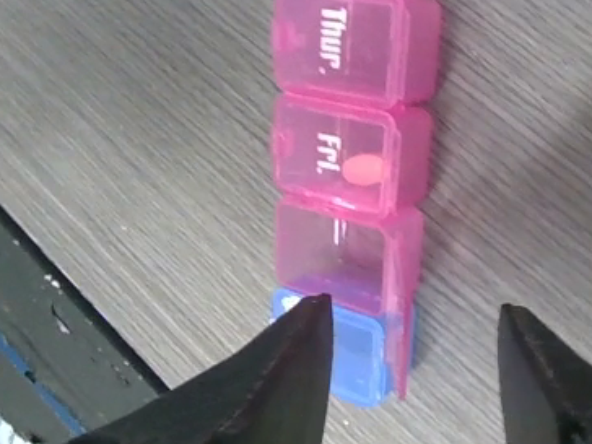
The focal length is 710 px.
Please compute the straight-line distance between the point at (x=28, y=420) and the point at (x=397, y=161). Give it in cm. About 27.3cm.
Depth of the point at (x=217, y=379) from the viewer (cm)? About 10.1cm.
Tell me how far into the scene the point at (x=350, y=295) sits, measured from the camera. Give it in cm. About 19.2cm.
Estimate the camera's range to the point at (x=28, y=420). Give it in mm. About 370mm.
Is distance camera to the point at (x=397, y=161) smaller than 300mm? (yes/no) Yes.
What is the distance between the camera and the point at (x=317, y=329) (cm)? About 12.7cm.
